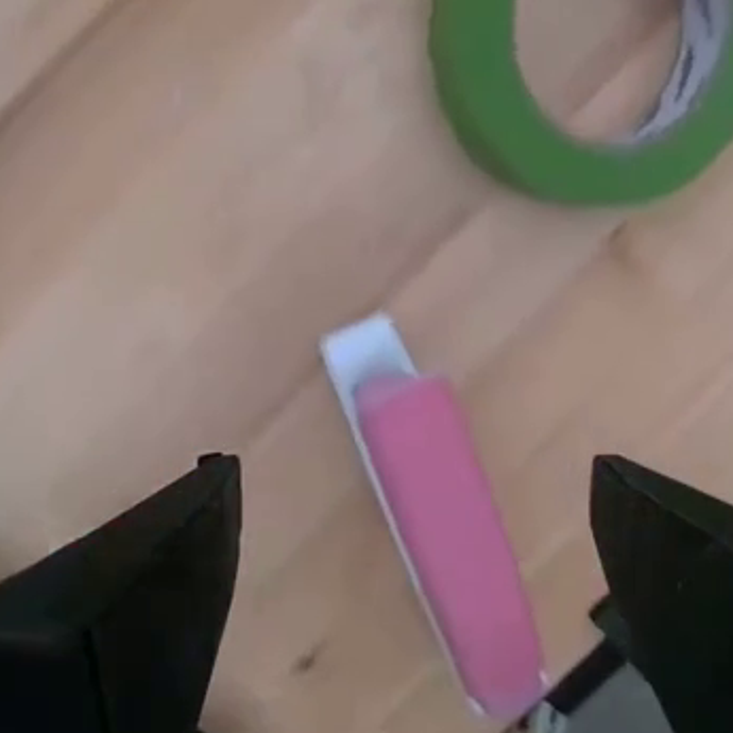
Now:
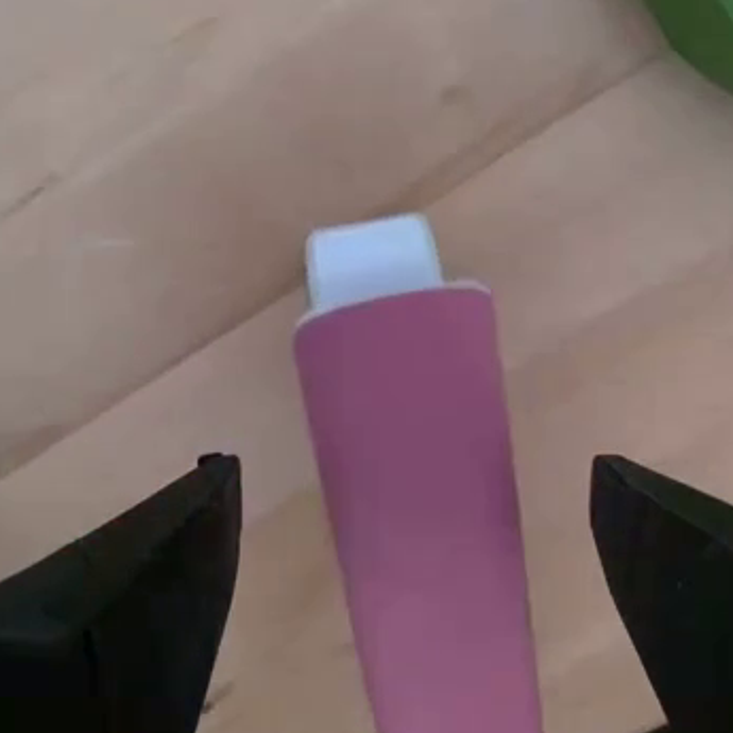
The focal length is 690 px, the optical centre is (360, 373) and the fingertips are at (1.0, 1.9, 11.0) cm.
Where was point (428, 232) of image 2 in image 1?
[391, 323]
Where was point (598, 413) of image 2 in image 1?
[520, 400]
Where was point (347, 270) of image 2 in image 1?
[350, 357]
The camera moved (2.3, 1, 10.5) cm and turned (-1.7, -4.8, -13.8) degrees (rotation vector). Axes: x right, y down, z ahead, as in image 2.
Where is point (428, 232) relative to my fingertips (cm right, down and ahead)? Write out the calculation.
Match in image 1: (391, 323)
Lens distortion: small
With the camera's turn undone = (391, 323) rotated by (1.7, 4.8, 13.8) degrees = (463, 318)
Disparity in y = 318 - 232 = 86 px
Pixels from centre = 318 - 373 = -55 px
Depth = (focal length * move down - pixels from centre * move ahead) / disparity = (690 * 1 - (-55) * 10.5) / 86 = (690 - (-577.5)) / 86 = 1267.5 / 86 = 14.7 cm
Right of the camera = (x - centre x) * depth / focal length = (428 - 360) * 14.7 / 690 = 1.4 cm
Down from the camera = (y - centre y) * depth / focal length = (232 - 373) * 14.7 / 690 = -3.0 cm
From the fingertips = (right, down, depth) - fingertips = (1.4, -3.0, 14.7) - (1.0, 1.9, 11.0) = (0.4, -4.9, 3.7) cm
Between the fingers? no
